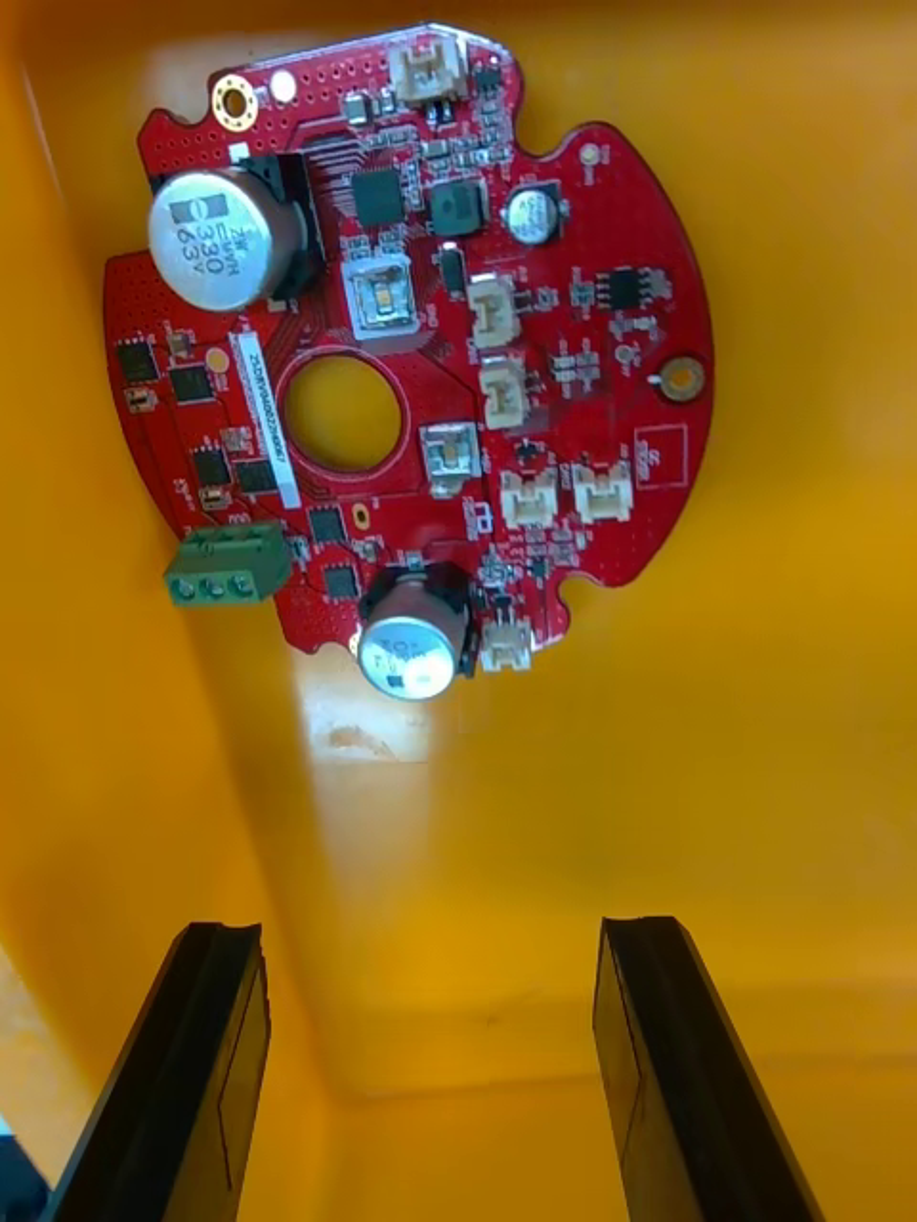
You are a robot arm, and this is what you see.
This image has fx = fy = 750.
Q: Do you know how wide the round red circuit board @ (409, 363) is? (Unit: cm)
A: About 9.1 cm
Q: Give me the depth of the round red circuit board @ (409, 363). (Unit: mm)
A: About 110 mm
